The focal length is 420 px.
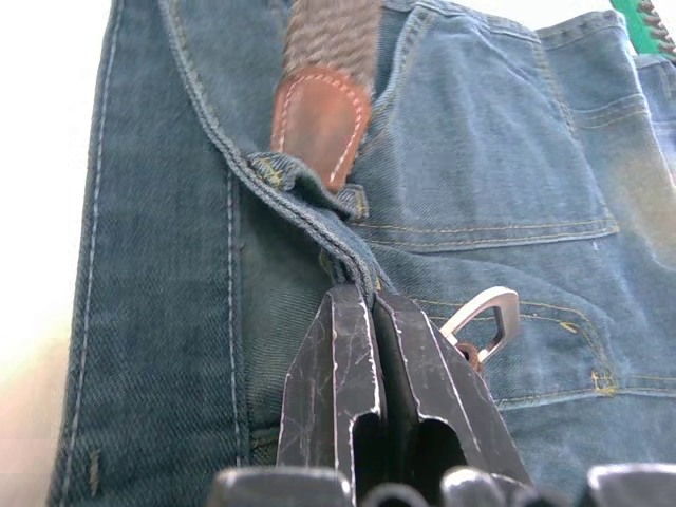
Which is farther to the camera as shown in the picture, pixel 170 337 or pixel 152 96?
pixel 152 96

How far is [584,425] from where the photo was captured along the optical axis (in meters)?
0.176

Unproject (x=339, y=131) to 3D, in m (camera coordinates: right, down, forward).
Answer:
(0.000, -0.038, 0.133)

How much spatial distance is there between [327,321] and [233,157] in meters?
0.073

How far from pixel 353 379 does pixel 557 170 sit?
0.716 ft

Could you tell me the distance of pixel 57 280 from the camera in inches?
4.24

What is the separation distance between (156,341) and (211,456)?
3.3cm

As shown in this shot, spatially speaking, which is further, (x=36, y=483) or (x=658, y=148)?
(x=658, y=148)

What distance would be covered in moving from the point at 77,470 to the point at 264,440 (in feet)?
0.144

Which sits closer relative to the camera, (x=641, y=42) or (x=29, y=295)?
(x=29, y=295)

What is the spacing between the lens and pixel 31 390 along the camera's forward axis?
3.85 inches

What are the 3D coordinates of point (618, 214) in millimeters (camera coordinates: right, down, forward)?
(165, -21, 241)

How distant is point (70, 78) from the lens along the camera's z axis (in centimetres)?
12.7

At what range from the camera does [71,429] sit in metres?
0.098

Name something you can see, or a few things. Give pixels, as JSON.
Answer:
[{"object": "buckle", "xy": [481, 320]}]

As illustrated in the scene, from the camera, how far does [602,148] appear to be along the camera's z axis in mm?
265

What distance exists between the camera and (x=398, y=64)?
7.65 inches

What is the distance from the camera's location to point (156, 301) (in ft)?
0.374
